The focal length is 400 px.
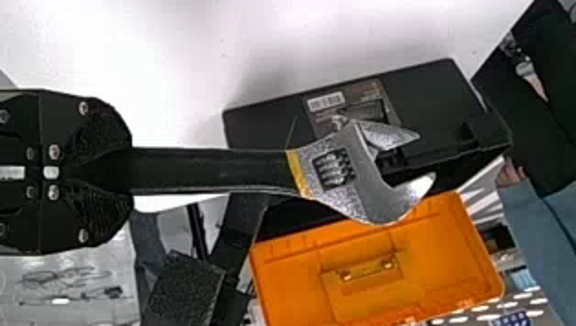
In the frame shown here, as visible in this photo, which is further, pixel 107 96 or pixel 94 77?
pixel 107 96

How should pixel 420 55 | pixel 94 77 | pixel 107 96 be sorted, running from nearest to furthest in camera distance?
pixel 94 77 < pixel 107 96 < pixel 420 55

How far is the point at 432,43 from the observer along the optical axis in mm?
526

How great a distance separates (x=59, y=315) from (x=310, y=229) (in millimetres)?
5726

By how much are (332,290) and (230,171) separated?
495 millimetres

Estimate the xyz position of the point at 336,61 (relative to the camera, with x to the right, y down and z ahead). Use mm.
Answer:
(59, -126, 501)

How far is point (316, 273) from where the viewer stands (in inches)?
25.28

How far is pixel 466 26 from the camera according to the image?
516 millimetres

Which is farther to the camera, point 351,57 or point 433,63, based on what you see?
point 433,63

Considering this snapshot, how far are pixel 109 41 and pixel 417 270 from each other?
1.814 feet

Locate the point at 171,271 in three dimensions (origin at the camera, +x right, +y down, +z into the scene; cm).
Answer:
(-5.1, 4.8, 16.9)

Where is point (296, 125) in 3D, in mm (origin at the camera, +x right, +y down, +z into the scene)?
(9, -48, 513)

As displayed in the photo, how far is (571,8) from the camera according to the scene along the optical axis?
2009 millimetres

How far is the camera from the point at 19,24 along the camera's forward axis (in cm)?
31.4

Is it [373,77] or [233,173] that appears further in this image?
[373,77]

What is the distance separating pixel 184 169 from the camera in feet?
0.59

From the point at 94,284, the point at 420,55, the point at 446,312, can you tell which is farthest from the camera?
the point at 94,284

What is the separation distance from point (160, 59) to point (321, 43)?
18.1 cm

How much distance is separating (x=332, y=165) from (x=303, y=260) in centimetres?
49.3

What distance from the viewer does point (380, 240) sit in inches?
26.48

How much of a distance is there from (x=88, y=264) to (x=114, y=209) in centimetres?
400.5

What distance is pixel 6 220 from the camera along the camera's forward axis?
123mm

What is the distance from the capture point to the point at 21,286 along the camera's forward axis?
11.743ft
